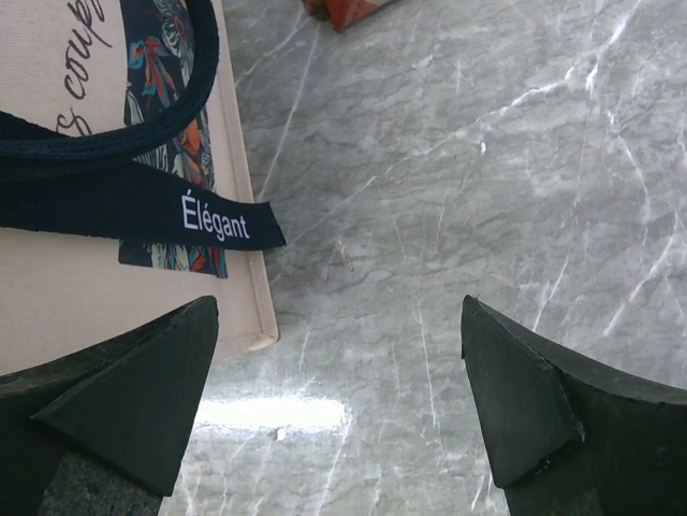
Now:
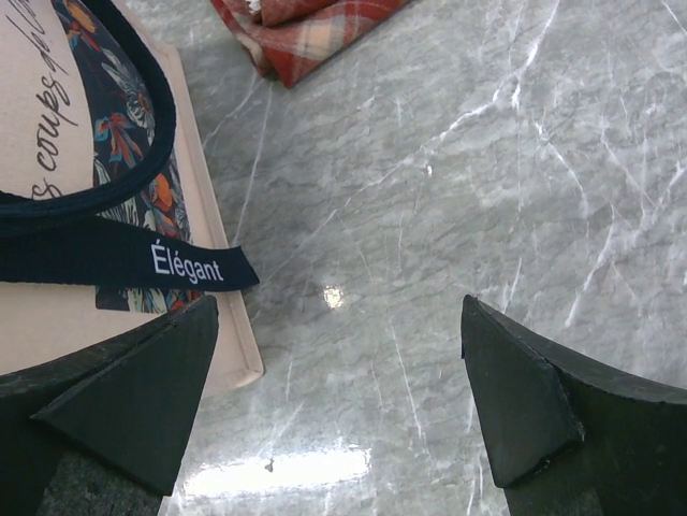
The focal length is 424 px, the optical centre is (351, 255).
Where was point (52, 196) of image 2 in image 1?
[79, 130]
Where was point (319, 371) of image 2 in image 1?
[337, 345]
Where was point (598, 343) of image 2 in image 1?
[635, 357]
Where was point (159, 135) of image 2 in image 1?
[198, 70]
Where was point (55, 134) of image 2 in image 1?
[86, 55]
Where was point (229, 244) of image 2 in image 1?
[254, 198]
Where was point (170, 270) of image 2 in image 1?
[198, 225]
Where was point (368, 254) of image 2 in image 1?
[404, 229]
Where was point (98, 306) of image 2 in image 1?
[120, 261]
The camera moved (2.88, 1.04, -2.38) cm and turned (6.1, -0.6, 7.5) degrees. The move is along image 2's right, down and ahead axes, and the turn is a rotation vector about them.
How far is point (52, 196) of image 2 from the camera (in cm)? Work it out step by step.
Same point in image 1: (79, 130)
Lens distortion: small
With the camera's turn undone = (79, 130) rotated by (-6.1, 0.6, -7.5) degrees = (80, 213)
Disparity in x = 80 − 52 = 28 px
Pixels from centre = 80 − 351 = -271 px
Depth = (focal length × move right − pixels from centre × move ahead) / disparity = (424 × 2.88 − (-271) × (-2.38)) / 28 = (1221.12 − 644.98) / 28 = 576.14 / 28 = 20.6 cm
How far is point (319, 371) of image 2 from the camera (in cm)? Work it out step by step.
Same point in image 1: (337, 345)
Lens distortion: small
With the camera's turn undone = (337, 345) rotated by (-6.1, 0.6, -7.5) degrees = (356, 394)
Disparity in x = 356 − 319 = 37 px
Pixels from centre = 356 − 351 = 5 px
Depth = (focal length × move right − pixels from centre × move ahead) / disparity = (424 × 2.88 − 5 × (-2.38)) / 37 = (1221.12 − (-11.9)) / 37 = 1233.02 / 37 = 33.3 cm
